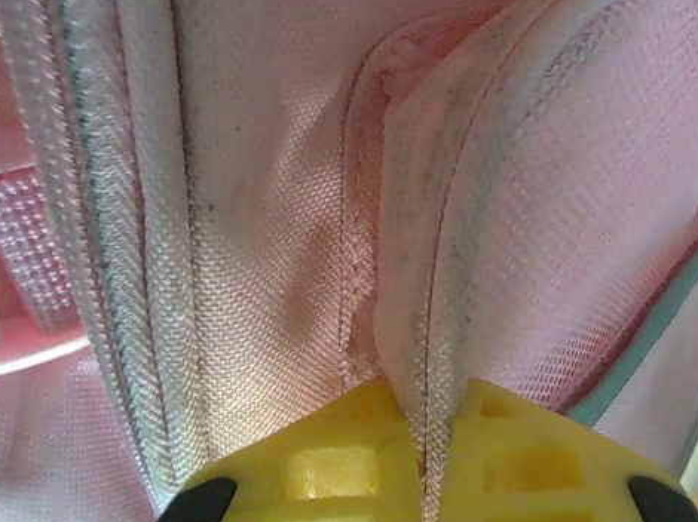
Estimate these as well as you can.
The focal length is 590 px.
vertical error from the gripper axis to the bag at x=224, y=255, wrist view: 3 centimeters up
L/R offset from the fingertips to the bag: 3 centimeters left
